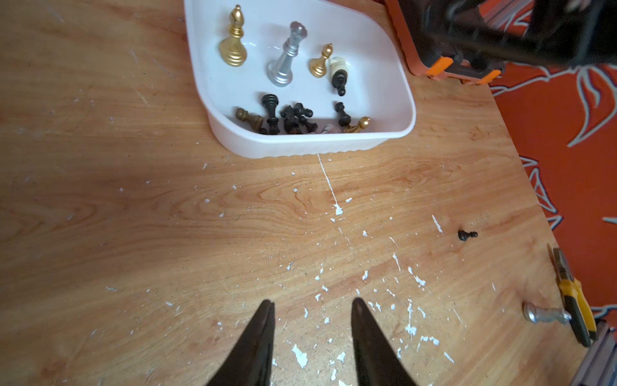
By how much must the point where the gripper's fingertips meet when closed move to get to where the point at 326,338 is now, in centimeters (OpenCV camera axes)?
(1.4, 8.9, 11.7)

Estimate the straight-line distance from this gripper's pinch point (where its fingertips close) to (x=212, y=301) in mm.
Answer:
126

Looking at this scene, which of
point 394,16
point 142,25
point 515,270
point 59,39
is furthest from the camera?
point 394,16

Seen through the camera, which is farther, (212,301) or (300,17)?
(300,17)

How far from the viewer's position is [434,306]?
0.925ft

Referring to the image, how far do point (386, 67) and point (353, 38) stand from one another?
0.06 meters

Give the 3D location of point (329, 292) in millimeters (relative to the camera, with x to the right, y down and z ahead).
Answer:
(18, 104, 227)

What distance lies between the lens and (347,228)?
0.26 metres

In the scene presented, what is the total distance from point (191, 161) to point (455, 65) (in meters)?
0.47

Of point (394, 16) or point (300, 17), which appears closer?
point (300, 17)

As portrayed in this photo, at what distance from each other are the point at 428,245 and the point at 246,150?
273 millimetres

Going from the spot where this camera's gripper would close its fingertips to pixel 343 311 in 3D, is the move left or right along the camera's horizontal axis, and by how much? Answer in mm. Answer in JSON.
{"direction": "right", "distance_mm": 33}

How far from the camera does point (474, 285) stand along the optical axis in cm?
32.6

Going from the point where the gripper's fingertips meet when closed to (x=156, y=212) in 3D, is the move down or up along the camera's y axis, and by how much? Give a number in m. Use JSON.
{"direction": "up", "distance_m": 0.030}

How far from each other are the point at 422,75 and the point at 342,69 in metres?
0.23

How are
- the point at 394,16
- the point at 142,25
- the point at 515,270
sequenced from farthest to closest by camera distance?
the point at 394,16
the point at 515,270
the point at 142,25

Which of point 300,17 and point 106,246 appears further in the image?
point 300,17

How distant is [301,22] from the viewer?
0.848 feet

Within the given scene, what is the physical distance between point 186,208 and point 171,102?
0.328 ft

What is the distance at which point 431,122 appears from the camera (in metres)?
0.40

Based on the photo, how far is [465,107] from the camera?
0.47 metres

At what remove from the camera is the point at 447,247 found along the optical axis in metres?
0.32

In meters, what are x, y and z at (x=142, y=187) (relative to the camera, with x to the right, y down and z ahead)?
(-0.143, 0.000, 0.182)

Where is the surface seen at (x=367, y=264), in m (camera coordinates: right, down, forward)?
(0.065, 0.086, 0.255)

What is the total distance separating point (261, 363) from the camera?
0.07 m

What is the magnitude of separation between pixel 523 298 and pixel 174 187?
545 mm

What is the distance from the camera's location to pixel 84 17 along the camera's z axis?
0.20 metres
